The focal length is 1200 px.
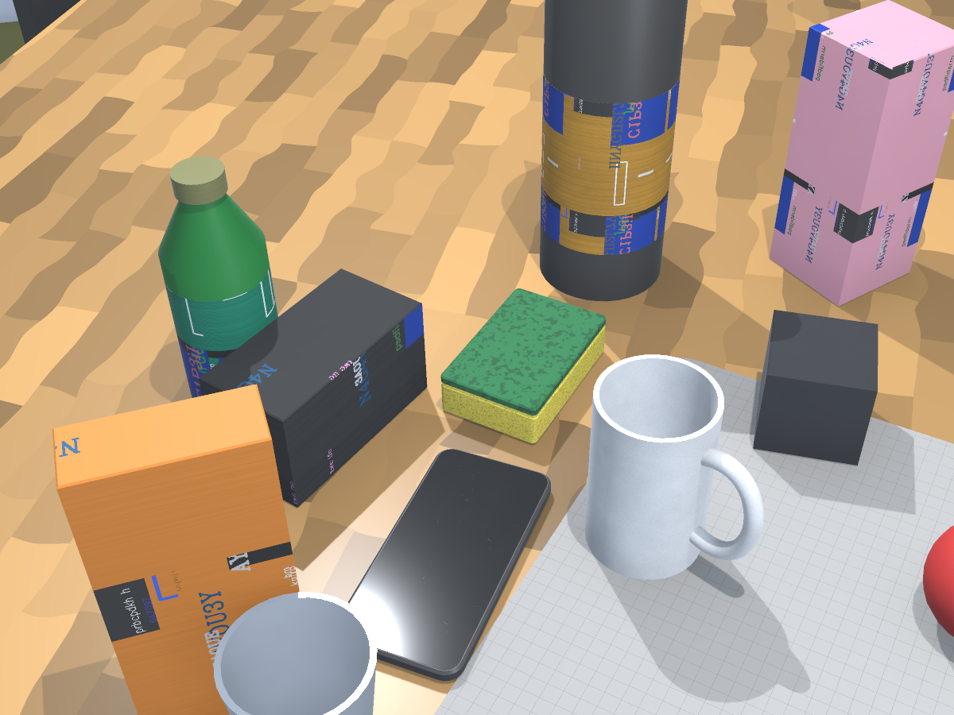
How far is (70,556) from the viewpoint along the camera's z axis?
0.67 meters

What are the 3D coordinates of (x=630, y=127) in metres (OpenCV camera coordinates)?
(0.097, -0.144, 0.752)

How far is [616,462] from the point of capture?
1.987 feet

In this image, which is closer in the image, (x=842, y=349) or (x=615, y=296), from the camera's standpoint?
(x=842, y=349)

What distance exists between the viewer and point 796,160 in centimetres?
81.2

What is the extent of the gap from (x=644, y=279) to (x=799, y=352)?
6.55 inches

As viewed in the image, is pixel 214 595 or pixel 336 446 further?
pixel 336 446

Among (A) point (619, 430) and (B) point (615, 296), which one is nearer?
(A) point (619, 430)

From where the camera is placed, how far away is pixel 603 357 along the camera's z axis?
0.80m

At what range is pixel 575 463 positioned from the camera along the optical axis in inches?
28.43

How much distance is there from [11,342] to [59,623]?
254mm

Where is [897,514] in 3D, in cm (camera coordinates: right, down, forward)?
(24.0, 9.0, 68.5)

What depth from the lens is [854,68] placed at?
0.74m

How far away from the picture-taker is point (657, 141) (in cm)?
77.0

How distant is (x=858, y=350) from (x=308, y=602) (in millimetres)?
359

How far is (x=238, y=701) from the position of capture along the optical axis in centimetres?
52.6

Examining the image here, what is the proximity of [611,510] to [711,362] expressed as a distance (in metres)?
0.20
